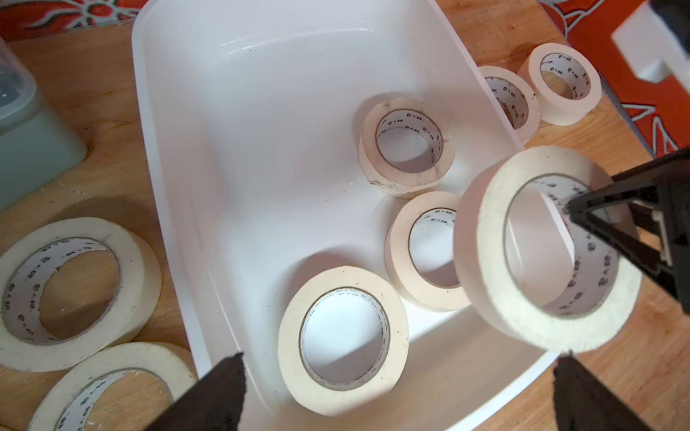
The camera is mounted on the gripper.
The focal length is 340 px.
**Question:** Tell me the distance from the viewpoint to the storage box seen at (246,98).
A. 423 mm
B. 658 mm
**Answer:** A

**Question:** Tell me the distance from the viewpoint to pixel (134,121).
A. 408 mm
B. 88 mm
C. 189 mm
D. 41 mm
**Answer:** A

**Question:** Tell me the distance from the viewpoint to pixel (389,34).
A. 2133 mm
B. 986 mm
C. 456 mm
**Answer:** C

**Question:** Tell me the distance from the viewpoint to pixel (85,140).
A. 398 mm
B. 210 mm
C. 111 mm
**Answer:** A

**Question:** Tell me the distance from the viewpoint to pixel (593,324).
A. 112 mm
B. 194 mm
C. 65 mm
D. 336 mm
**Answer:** B

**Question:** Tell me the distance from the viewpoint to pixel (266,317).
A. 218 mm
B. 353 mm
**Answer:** B

